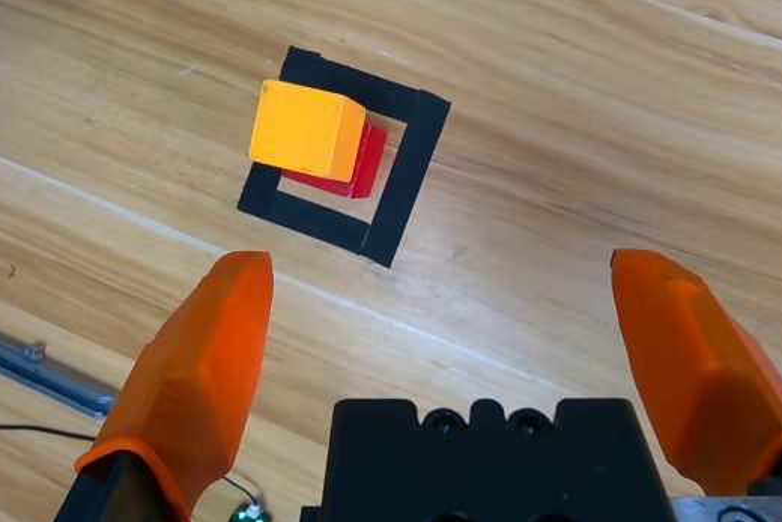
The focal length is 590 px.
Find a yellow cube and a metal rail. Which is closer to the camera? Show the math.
Yellow cube: pixel (303, 128), depth ≈ 26.8 cm
Metal rail: pixel (14, 363), depth ≈ 37.9 cm
Compare the depths: 26.8 < 37.9
Closer to the camera: yellow cube
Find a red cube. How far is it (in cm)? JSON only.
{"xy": [370, 163], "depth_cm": 32.4}
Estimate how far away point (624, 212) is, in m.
0.326
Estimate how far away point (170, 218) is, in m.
0.369
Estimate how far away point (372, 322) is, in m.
0.354
